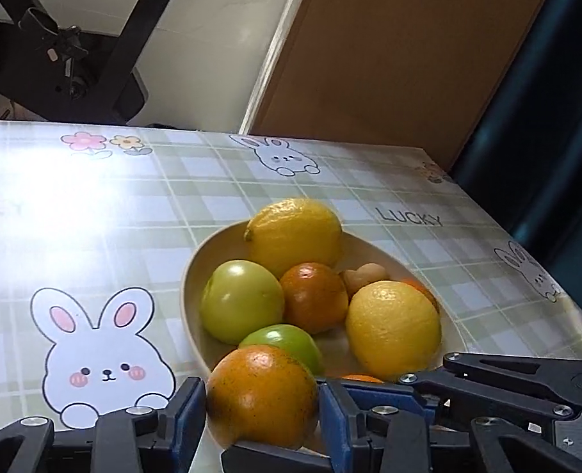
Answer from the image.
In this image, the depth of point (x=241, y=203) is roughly 39 cm.
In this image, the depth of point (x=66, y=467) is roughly 8 cm.
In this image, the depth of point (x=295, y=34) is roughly 61 cm.
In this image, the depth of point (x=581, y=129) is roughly 56 cm.
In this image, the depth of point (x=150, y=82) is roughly 121 cm.
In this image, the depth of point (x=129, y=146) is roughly 40 cm.
